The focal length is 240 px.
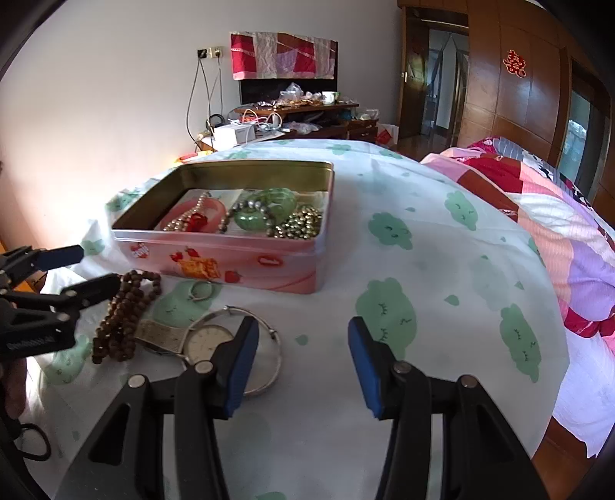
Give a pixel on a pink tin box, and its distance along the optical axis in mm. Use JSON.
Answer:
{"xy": [246, 265], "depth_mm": 161}

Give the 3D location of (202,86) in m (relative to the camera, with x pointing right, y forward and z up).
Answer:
(-0.623, 1.105, 1.124)

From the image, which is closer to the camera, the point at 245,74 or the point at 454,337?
the point at 454,337

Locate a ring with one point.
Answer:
(200, 290)

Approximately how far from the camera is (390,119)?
2.468m

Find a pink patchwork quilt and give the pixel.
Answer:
[557, 215]

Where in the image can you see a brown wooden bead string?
(123, 315)

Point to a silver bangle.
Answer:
(269, 354)

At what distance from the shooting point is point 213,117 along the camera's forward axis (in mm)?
1288

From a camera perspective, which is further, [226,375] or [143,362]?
[143,362]

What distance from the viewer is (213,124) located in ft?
4.296

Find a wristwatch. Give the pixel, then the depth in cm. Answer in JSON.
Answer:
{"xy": [207, 340], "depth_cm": 12.8}

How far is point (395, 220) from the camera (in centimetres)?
23.6

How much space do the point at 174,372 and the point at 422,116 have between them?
13.916ft

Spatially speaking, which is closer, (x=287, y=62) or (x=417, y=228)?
(x=417, y=228)

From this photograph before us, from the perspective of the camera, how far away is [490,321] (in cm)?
13.4

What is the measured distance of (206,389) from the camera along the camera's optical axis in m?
0.066

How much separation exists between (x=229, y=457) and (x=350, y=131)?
1958mm

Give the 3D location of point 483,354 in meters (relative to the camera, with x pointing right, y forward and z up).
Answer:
(0.126, 0.116, -0.064)

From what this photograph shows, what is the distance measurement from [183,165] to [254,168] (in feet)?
0.323

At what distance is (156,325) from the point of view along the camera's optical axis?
130 millimetres

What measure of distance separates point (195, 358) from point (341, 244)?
0.496 ft

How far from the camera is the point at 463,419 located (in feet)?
0.151
